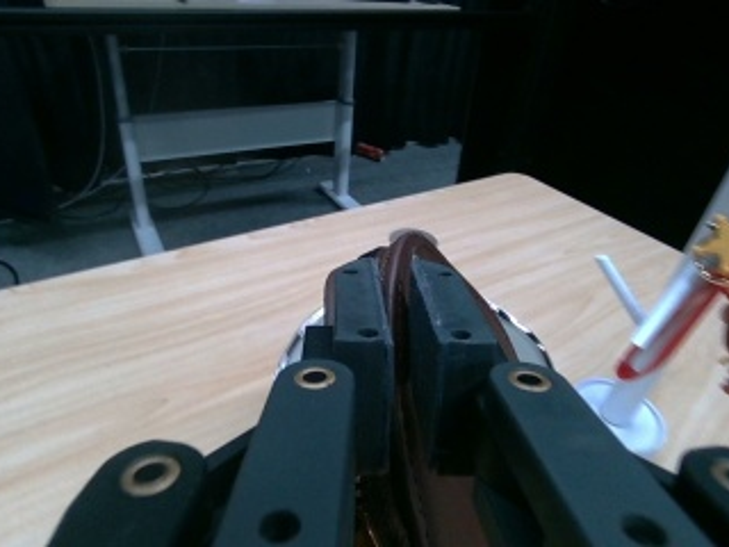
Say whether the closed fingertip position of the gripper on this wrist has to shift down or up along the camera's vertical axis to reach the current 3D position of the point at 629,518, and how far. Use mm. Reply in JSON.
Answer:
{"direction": "down", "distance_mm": 17}

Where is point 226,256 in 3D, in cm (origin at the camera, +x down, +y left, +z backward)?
(-1.6, 13.0, -46.0)

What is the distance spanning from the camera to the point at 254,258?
1.508 feet

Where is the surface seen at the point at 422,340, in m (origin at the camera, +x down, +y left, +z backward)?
(0.012, -0.010, -0.090)

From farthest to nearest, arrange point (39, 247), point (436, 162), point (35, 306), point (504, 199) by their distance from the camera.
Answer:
1. point (436, 162)
2. point (39, 247)
3. point (504, 199)
4. point (35, 306)

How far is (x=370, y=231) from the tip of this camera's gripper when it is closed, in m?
0.41

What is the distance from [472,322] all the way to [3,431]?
0.32 meters

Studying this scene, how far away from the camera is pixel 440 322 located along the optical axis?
0.281ft

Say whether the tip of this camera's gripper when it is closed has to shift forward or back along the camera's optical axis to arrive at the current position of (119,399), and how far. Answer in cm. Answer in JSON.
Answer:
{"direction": "forward", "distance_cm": 20.0}

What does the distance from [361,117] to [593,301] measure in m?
2.04

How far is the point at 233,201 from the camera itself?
6.234 ft

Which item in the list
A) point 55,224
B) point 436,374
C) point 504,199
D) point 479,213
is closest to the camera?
point 436,374

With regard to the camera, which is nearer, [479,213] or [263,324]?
[263,324]

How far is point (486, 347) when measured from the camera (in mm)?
79

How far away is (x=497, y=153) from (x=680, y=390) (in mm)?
1393

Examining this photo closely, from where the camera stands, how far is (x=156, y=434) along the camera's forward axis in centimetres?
29.5

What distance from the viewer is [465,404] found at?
0.08 meters

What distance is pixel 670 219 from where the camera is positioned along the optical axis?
1126 millimetres

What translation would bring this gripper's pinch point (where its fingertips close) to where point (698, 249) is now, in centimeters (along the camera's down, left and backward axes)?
(-1.9, -15.2, -12.4)

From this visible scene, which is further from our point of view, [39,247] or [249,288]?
[39,247]

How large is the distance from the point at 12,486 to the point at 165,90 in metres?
1.64

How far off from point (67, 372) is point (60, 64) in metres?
1.60

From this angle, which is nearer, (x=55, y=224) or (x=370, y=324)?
(x=370, y=324)

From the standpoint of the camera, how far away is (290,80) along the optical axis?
6.007 feet

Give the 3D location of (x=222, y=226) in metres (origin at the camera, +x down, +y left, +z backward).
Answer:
(-0.167, 0.508, -1.742)

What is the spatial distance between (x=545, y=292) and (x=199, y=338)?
12.06 inches

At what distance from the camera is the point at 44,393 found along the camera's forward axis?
31.1cm
